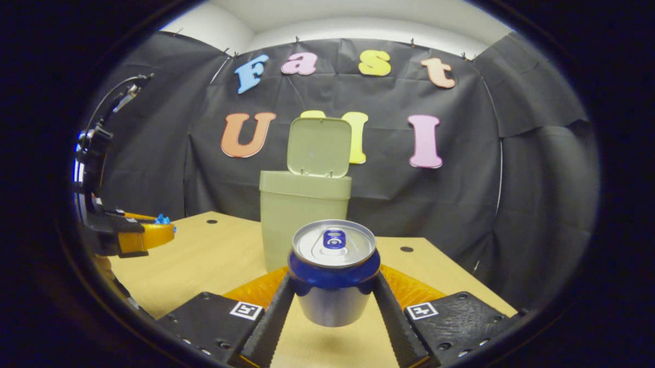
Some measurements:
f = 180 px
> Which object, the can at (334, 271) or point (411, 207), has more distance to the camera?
Point (411, 207) is more distant.
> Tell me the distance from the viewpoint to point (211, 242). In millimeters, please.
Estimated at 504 millimeters.
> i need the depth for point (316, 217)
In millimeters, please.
The depth is 357 millimeters.
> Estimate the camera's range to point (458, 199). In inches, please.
Approximately 27.1 inches.
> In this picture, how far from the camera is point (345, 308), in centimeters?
9.3 centimeters.
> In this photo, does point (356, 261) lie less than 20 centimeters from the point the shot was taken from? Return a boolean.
True
